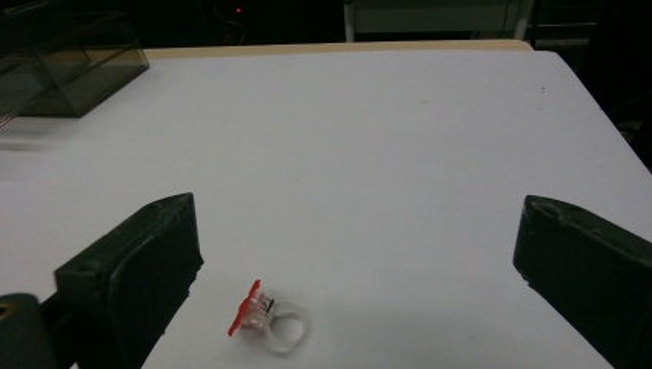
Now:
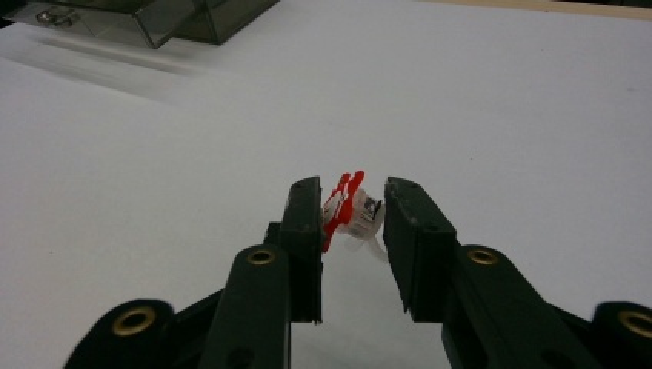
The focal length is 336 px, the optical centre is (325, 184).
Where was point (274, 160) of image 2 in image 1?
[118, 214]
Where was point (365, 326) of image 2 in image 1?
[183, 344]
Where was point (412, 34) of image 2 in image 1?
[261, 83]
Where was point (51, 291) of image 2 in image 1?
out of view
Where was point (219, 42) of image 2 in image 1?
[78, 115]
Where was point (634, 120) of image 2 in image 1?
[425, 125]
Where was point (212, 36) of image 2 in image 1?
[69, 110]
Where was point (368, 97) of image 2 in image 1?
[214, 143]
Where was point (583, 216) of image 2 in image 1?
[380, 207]
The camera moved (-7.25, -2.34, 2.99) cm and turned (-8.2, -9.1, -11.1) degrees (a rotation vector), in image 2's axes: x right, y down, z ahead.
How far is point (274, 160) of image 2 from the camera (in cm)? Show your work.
Same point in image 1: (118, 214)
Lens distortion: small
With the camera's turn undone = (118, 214) rotated by (8.2, 9.1, 11.1) degrees = (187, 133)
Parallax in x = 187 - 274 = -87 px
Pixels from centre = 187 - 325 = -138 px
Depth = (focal length * move right - pixels from centre * move ahead) / parallax = (336 * (-7.25) - (-138) * 2.99) / (-87) = (-2436 - (-412.62)) / (-87) = -2023.38 / (-87) = 23.3 cm
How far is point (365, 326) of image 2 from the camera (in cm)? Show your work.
Same point in image 1: (183, 344)
Lens distortion: small
With the camera's turn undone = (183, 344) rotated by (8.2, 9.1, 11.1) degrees = (227, 260)
Parallax in x = 227 - 365 = -138 px
Pixels from centre = 227 - 325 = -98 px
Depth = (focal length * move right - pixels from centre * move ahead) / parallax = (336 * (-7.25) - (-98) * 2.99) / (-138) = (-2436 - (-293.02)) / (-138) = -2142.98 / (-138) = 15.5 cm
